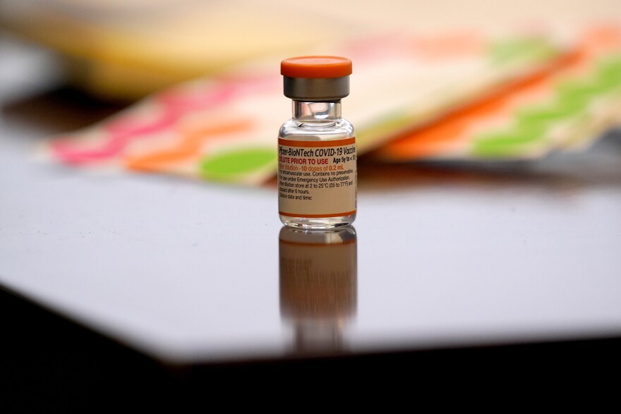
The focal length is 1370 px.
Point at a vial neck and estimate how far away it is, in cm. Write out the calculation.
Pixel: (316, 111)
Endpoints: (293, 111), (340, 111)
Apparent size = 340 − 293 = 47 px
Physical size ≈ 1.0 cm
Distance from the camera = focal length × physical size ÷ apparent size = 1370 × 1.0 ÷ 47 = 29.1 cm
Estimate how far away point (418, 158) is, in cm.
35.6
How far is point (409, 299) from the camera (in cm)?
24.9
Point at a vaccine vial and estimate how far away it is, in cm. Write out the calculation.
Pixel: (316, 146)
Endpoints: (316, 56), (317, 228)
Apparent size = √((317 − 316)² + (228 − 56)²) = 172 px
Physical size ≈ 3.6 cm
Distance from the camera = focal length × physical size ÷ apparent size = 1370 × 3.6 ÷ 172 = 28.7 cm
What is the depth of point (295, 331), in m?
0.236
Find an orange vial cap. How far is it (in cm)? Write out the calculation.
Pixel: (316, 67)
Endpoints: (280, 67), (351, 66)
Apparent size = √((351 − 280)² + (67 − 66)²) = 71 px
Physical size ≈ 1.5 cm
Distance from the camera = focal length × physical size ÷ apparent size = 1370 × 1.5 ÷ 71 = 28.9 cm
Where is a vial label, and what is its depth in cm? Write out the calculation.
Pixel: (317, 178)
Endpoints: (278, 183), (356, 173)
Apparent size = √((356 − 278)² + (183 − 173)²) = 79 px
Physical size ≈ 1.7 cm
Distance from the camera = focal length × physical size ÷ apparent size = 1370 × 1.7 ÷ 79 = 29.5 cm
